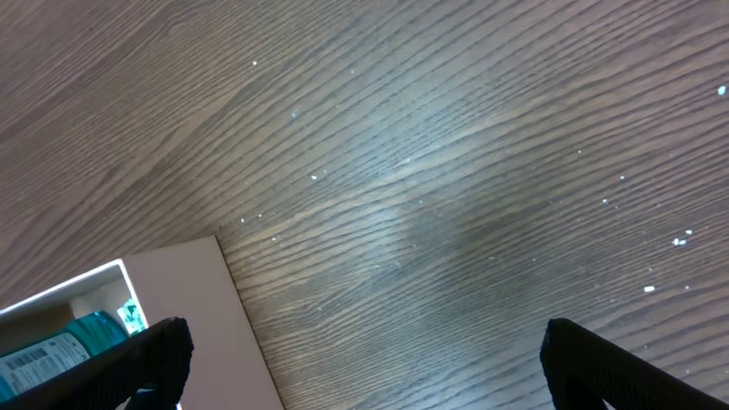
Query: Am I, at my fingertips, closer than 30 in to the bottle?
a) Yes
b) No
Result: a
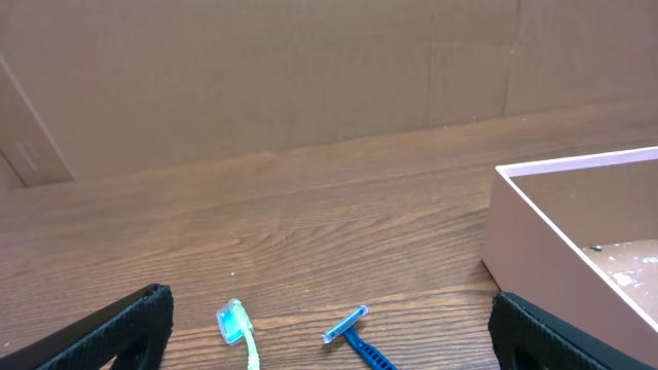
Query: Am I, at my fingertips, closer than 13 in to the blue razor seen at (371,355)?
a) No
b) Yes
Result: b
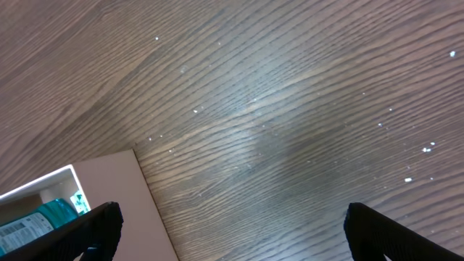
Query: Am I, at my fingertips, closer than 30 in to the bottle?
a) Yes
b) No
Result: a
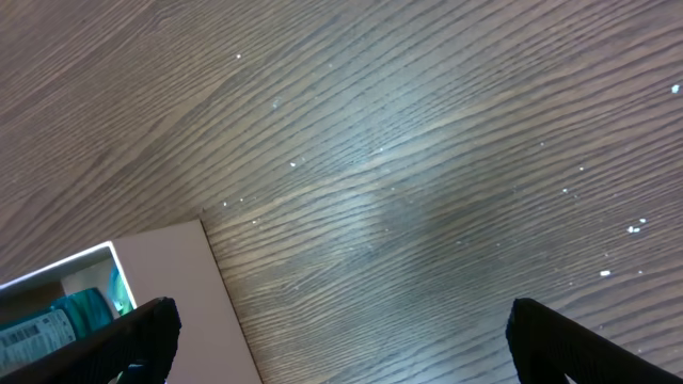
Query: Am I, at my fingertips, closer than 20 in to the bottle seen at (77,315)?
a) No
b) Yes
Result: b
